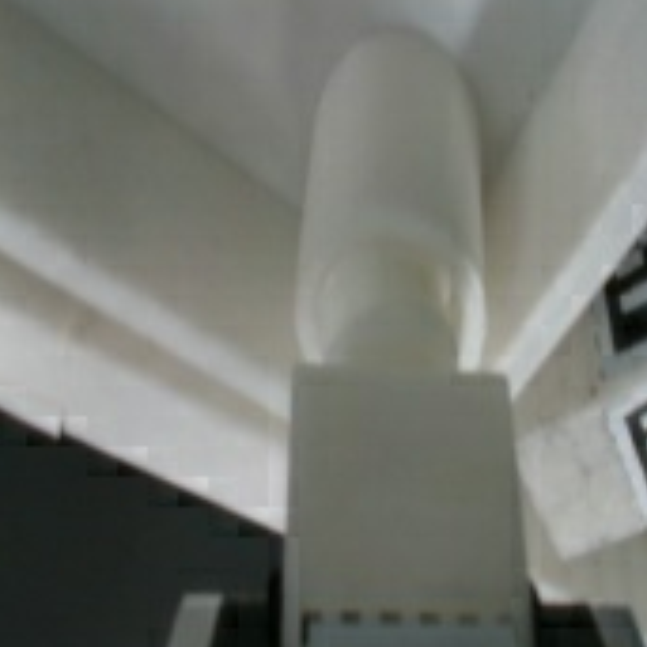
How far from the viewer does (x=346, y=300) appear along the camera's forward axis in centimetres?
8.0

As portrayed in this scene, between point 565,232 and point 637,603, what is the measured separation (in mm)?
87

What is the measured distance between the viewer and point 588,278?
9.0 cm

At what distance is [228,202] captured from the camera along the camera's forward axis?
12.0 cm

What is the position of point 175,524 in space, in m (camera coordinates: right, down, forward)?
(-0.049, 0.038, 0.204)

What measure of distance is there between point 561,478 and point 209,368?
0.234 ft

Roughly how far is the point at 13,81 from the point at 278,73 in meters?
0.044

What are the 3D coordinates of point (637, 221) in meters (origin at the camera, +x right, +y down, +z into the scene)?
(0.045, -0.008, 0.083)

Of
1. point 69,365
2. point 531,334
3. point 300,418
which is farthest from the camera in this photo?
point 69,365

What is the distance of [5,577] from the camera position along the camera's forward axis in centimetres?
23.7

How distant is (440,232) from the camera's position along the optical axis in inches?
3.05

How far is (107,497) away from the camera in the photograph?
20.0cm

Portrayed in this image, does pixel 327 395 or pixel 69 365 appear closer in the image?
pixel 327 395

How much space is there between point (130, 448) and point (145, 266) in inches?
1.31

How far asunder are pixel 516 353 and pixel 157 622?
18.5cm

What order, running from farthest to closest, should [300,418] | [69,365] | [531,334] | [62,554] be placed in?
1. [62,554]
2. [69,365]
3. [531,334]
4. [300,418]

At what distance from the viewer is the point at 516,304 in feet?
0.326

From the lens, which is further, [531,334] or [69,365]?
[69,365]

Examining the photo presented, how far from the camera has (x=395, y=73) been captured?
3.99 inches

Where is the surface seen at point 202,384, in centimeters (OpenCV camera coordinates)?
(-2.4, 0.7, 12.1)

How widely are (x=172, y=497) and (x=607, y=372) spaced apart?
0.447 ft

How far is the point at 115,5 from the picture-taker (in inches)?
4.33
